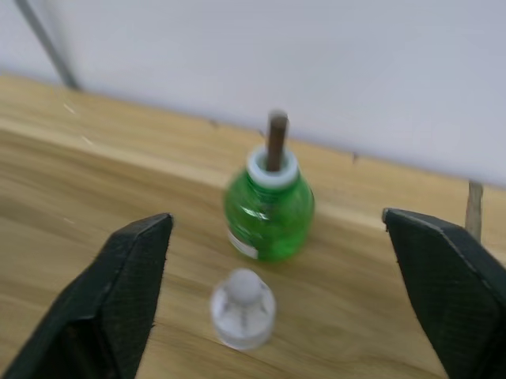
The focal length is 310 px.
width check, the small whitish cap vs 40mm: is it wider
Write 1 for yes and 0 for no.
0
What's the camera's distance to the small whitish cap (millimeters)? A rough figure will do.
124
